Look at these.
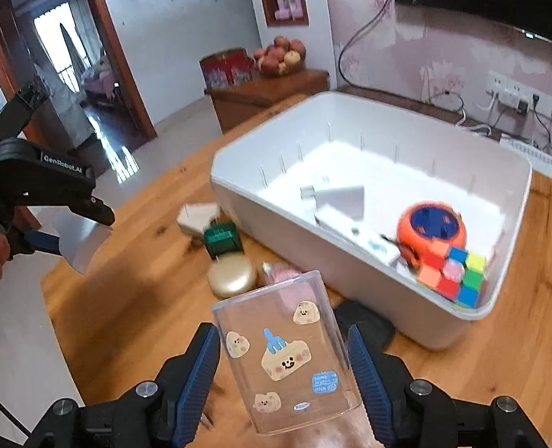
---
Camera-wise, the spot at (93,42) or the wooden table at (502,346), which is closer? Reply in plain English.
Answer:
For the spot at (93,42) versus the wooden table at (502,346), closer to the camera is the wooden table at (502,346).
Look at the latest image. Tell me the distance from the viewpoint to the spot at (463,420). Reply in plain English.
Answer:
The distance between the camera and the spot at (463,420) comes out to 56 mm.
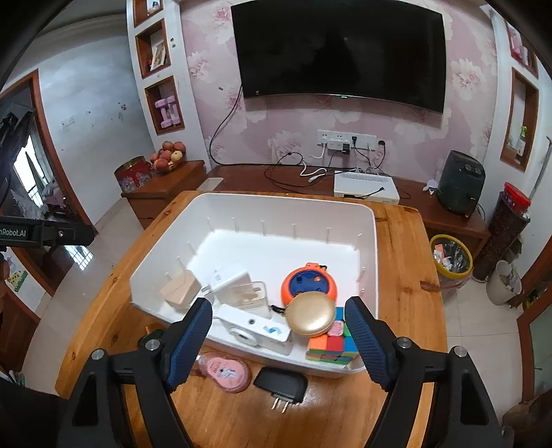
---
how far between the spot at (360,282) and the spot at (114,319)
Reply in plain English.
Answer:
From the spot at (360,282) to the spot at (114,319) it is 427 mm.
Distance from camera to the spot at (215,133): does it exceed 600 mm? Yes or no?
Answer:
Yes.
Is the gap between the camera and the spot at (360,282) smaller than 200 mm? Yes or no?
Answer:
No.
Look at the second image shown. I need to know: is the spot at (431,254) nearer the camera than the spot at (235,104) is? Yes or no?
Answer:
Yes.
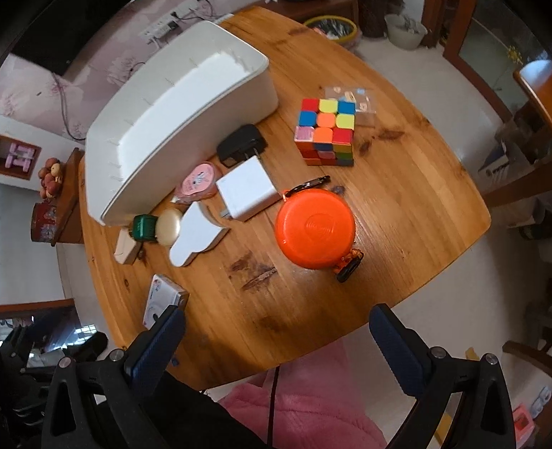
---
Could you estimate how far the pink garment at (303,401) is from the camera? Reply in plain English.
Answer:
The distance from the camera to the pink garment at (303,401) is 252 mm.
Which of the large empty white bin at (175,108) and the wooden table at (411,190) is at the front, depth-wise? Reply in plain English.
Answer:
Out of the large empty white bin at (175,108) and the wooden table at (411,190), closest to the camera is the wooden table.
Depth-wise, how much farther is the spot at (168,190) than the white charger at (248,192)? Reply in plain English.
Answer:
With the white charger at (248,192) set to zero depth, the spot at (168,190) sits at 57 mm.
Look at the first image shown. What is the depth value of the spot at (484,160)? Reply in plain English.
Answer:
In camera coordinates, the spot at (484,160) has a depth of 296 mm.
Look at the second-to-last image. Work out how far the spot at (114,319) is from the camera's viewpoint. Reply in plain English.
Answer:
The spot at (114,319) is at a depth of 285 mm.
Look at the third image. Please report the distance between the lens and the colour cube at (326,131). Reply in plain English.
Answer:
The depth of the colour cube at (326,131) is 187 mm.
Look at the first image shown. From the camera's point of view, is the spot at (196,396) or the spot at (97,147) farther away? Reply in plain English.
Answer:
Between the spot at (97,147) and the spot at (196,396), the object deeper in the scene is the spot at (97,147).
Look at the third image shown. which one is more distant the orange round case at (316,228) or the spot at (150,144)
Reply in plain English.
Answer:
Of the orange round case at (316,228) and the spot at (150,144), the camera is farther from the spot at (150,144).
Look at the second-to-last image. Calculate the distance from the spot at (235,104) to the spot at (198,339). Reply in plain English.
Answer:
As the crow flies, the spot at (235,104) to the spot at (198,339) is 1292 mm.
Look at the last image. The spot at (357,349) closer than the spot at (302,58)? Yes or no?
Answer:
No.
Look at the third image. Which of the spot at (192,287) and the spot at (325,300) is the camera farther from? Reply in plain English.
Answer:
Seen from the camera, of the spot at (192,287) and the spot at (325,300) the further one is the spot at (192,287).
